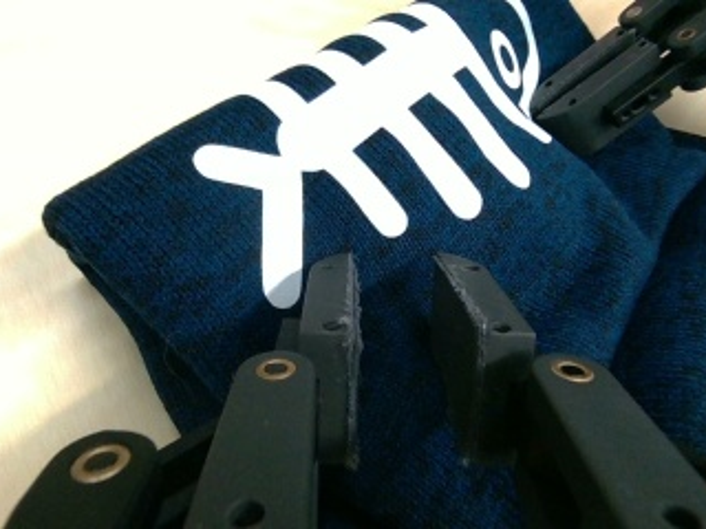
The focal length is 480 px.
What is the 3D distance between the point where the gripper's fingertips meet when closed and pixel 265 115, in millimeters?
55

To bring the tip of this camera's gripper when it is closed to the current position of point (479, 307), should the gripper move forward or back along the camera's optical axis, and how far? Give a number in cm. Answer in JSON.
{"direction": "back", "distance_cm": 3.0}

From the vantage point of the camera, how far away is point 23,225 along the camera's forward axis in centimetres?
11.7

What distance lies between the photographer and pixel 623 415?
0.200 ft

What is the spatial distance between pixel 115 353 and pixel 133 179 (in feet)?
0.143

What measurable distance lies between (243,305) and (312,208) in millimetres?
33

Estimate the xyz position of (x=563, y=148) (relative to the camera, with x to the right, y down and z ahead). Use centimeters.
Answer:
(7.8, -4.3, 17.7)

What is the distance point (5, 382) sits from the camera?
103 millimetres

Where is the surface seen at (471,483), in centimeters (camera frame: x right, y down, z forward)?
(2.5, 4.6, 9.9)

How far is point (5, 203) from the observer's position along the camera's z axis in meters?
0.118

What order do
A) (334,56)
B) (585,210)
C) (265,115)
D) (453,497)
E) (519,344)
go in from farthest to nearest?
(585,210) → (334,56) → (265,115) → (453,497) → (519,344)

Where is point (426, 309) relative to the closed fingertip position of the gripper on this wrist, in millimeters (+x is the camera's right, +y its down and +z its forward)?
(9, 4, 10)

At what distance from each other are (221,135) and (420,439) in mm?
80

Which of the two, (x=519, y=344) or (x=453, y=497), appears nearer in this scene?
(x=519, y=344)

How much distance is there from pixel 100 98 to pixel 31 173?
3.1 centimetres

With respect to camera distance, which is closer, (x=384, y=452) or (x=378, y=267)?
(x=384, y=452)

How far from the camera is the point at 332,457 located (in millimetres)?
74

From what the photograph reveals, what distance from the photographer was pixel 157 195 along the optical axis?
0.094m

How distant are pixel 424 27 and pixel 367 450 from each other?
0.472 feet

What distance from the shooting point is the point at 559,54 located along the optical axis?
200 millimetres

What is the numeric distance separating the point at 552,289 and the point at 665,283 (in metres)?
0.046

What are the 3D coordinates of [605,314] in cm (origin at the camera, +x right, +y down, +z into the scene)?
(8.5, 1.7, 16.1)

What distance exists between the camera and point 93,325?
113mm

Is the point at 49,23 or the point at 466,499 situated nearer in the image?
the point at 466,499

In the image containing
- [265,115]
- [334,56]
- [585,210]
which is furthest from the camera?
[585,210]

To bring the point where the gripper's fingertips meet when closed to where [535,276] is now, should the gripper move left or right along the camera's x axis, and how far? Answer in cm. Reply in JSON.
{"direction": "right", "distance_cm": 5.0}

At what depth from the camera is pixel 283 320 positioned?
0.094 m
